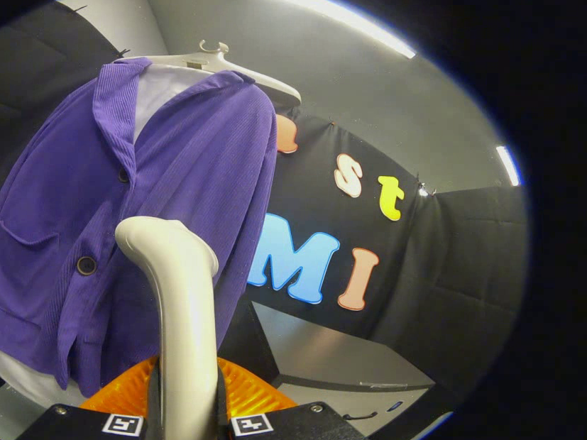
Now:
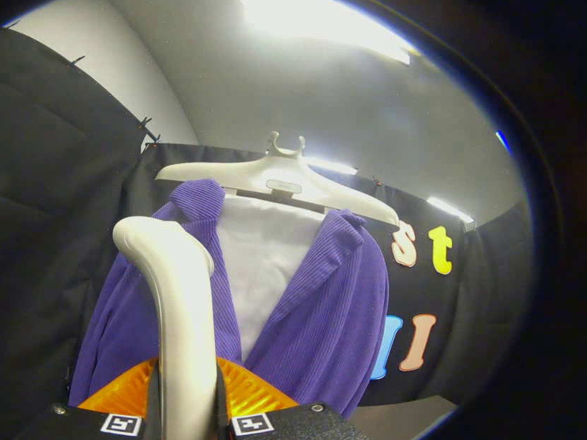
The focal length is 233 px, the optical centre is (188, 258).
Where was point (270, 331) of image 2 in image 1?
[153, 127]
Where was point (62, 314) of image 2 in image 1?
hidden
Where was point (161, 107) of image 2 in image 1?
[143, 42]
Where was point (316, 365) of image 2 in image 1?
[188, 149]
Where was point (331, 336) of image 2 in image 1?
[205, 130]
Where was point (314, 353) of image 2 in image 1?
[188, 141]
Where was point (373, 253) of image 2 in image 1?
[263, 96]
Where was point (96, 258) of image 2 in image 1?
hidden
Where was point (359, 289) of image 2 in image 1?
[241, 111]
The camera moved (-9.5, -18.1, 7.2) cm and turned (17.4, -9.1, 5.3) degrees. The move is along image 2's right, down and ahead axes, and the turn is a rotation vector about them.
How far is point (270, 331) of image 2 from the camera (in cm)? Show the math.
In image 1: (153, 127)
Lens distortion: too large to triangulate
Depth ≈ 21.2 cm
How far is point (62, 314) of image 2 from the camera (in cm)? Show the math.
In image 1: hidden, so can't triangulate
Depth ≈ 68.2 cm
